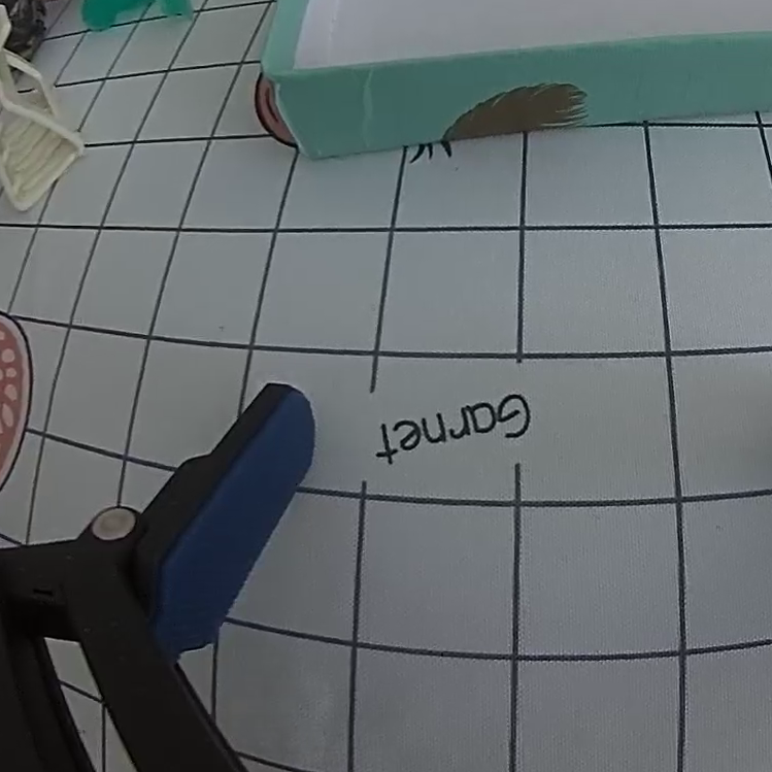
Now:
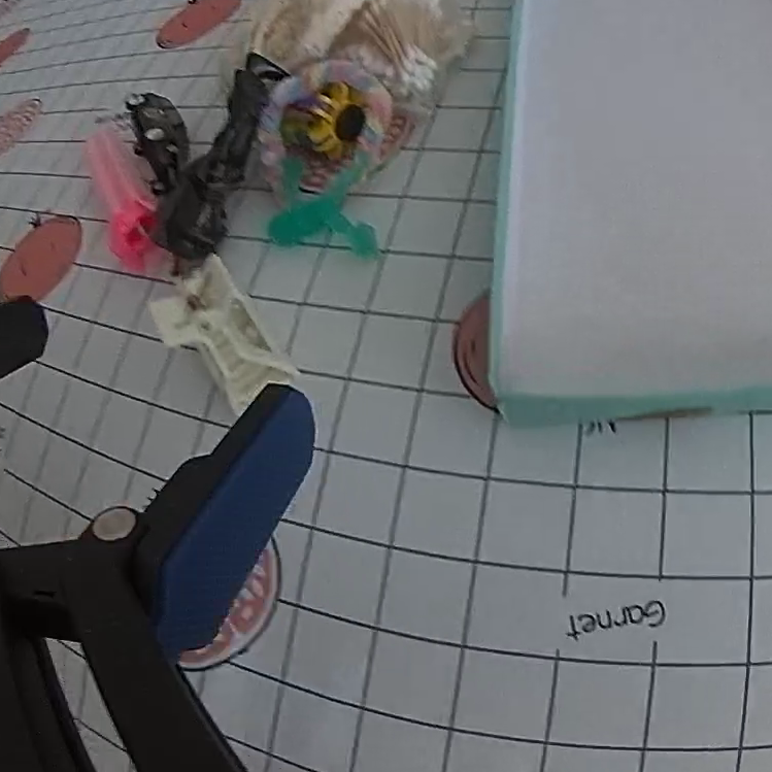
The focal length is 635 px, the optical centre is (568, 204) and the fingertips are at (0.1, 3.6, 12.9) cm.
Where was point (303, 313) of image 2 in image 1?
[103, 88]
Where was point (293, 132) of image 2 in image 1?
out of view
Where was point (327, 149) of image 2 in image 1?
out of view
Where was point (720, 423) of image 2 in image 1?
[604, 139]
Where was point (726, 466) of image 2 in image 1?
[614, 193]
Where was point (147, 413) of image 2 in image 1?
out of view
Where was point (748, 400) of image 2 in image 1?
[638, 86]
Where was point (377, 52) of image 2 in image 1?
out of view
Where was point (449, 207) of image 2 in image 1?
out of view
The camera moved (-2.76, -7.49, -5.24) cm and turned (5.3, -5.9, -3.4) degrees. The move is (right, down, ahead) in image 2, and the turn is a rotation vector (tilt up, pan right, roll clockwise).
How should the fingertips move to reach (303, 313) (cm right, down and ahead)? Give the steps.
In image 1: (103, 88)
Lens distortion: too large to triangulate
Estimated depth ~ 23.7 cm
Right of the camera ~ -10.7 cm
Down from the camera ~ 4.4 cm
From the fingertips = (right, down, depth) - fingertips = (-10.7, 4.4, 23.7) - (0.1, 3.6, 12.9) = (-10.8, 0.8, 10.8) cm
Would closing now pinch that exact spot? no
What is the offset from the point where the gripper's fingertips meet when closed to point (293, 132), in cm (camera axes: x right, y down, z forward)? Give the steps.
In image 1: out of view, so can't triangulate
Estimated depth ~ 27.4 cm
Right of the camera ~ -12.8 cm
Down from the camera ~ -3.3 cm
From the fingertips = (right, down, depth) - fingertips = (-12.8, -3.3, 27.4) - (0.1, 3.6, 12.9) = (-12.9, -6.9, 14.5) cm
Would closing now pinch that exact spot? no
